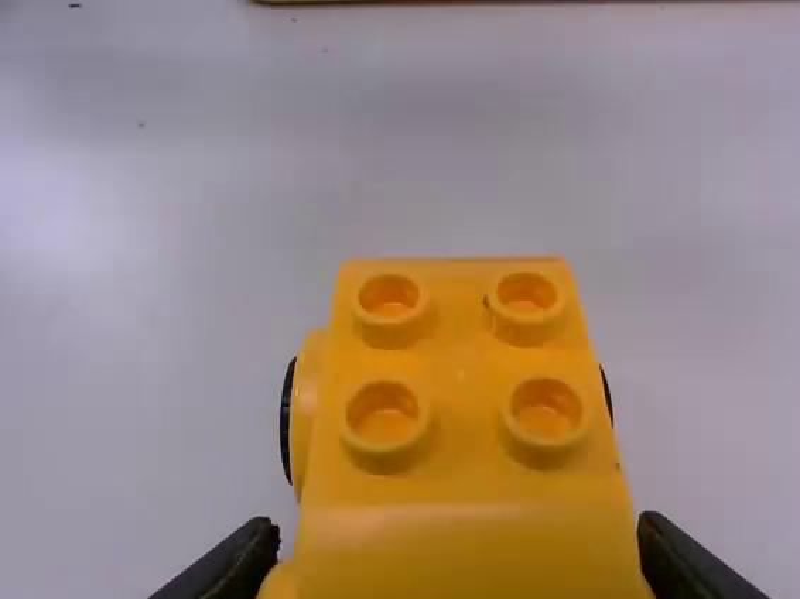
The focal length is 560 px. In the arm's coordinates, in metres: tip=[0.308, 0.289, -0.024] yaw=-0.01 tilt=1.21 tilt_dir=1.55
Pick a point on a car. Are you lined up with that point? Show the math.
Car: pixel (467, 473)
Going straight down, the gripper lands at: (458, 548)
Error right in the image: about 0.000 m
Error up in the image: about -0.008 m, ignoring height (the point only appears above the landing spot because of the viewpoint)
Image right, in the arm's axes = (cos(yaw), sin(yaw)) = (cos(-0.01), sin(-0.01)) = (1.000, -0.010)
Image up, in the arm's axes = (-sin(yaw), cos(yaw)) = (0.010, 1.000)
Move = error right * image right + error up * image up = 0.000 * (1.000, -0.010) + (-0.008) * (0.010, 1.000) = (0.000, -0.008) m
Target = tip + move = (0.308, 0.289) + (0.000, -0.008) = (0.308, 0.281) m
Length of the move = sqrt(0.000^2 + (-0.008)^2) = 0.008 m
Lined up (within 0.02 m)? 0.008 < 0.02, so yes
